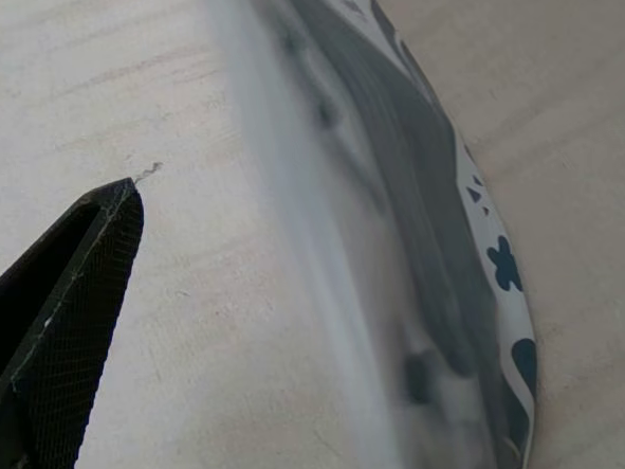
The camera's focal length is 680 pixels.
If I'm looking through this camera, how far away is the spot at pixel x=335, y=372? 0.154 m
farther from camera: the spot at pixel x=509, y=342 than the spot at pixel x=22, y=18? No
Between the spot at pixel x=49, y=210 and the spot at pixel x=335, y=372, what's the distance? 0.092 m
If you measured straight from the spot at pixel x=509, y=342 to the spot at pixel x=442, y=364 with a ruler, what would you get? 0.016 m
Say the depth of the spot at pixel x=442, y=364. 0.150 m
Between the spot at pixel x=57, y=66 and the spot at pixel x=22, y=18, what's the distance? 0.025 m
